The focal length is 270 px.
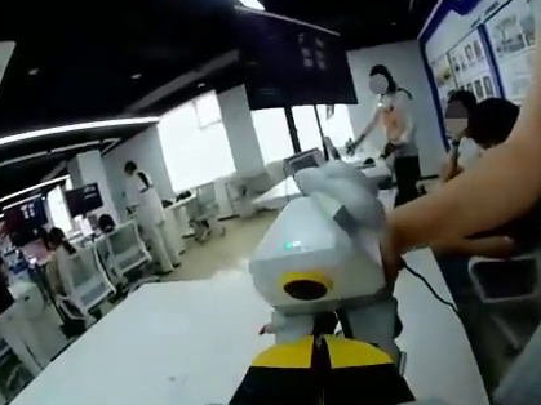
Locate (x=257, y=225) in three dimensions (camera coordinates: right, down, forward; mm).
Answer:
(-225, 383, 4678)

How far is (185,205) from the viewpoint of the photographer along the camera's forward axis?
487.1 cm

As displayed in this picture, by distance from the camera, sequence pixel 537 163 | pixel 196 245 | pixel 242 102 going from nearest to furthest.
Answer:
pixel 537 163
pixel 196 245
pixel 242 102

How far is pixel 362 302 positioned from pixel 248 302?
65.1 cm

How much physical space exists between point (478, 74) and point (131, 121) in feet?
18.189

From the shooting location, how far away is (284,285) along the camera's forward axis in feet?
0.444

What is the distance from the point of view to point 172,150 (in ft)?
18.476

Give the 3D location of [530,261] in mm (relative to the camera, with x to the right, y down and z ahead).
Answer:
(883, 203, 607)

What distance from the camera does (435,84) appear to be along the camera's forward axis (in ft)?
11.148

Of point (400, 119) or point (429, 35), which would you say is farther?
point (429, 35)

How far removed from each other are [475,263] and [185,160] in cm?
557.9

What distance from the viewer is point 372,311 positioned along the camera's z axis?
14.9cm

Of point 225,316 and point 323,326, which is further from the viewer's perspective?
point 225,316

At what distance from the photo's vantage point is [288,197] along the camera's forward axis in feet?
7.310

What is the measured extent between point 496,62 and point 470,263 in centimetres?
192.9

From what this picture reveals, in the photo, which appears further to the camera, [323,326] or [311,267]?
[323,326]

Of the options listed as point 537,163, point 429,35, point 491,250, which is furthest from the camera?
point 429,35

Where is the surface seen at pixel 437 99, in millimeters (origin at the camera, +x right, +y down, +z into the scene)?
(2604, -1705, 3583)

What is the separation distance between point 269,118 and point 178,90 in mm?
1778

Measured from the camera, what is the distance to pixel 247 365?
1.607 feet

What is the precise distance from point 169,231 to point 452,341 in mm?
3949

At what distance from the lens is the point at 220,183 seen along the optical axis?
521.3 centimetres

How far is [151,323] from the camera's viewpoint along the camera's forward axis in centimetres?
77.2
